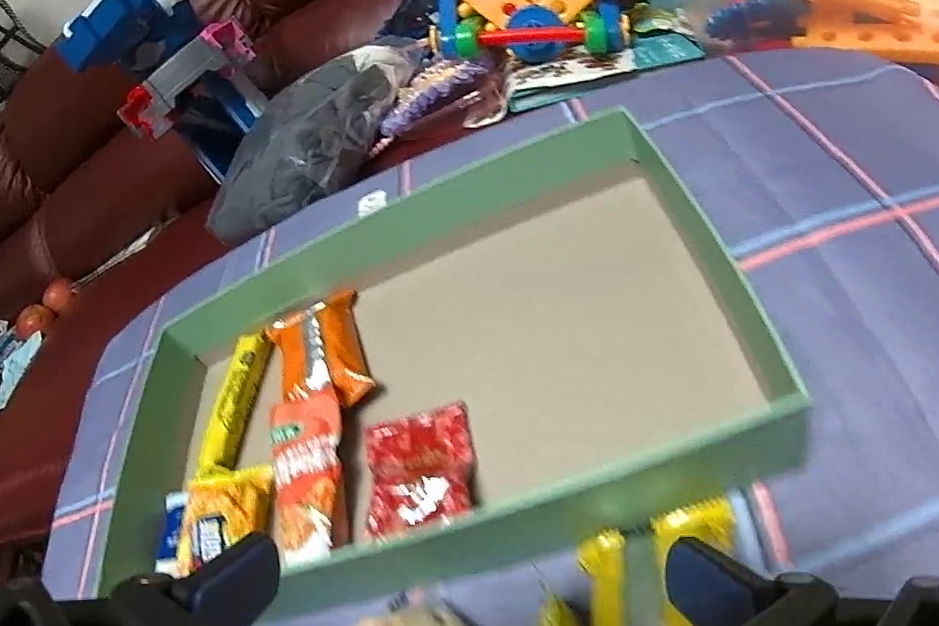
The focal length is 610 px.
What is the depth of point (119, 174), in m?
0.996
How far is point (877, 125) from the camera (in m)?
0.331
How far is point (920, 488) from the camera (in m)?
0.201
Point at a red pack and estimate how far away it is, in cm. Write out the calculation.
Pixel: (418, 470)
Edges: (370, 483), (475, 455)
Apparent size = sqrt((475 - 370)^2 + (483 - 455)^2) = 109 px
Real size: about 5.5 cm
Depth = focal length * real size / apparent size = 610 * 5.5 / 109 = 30.8 cm
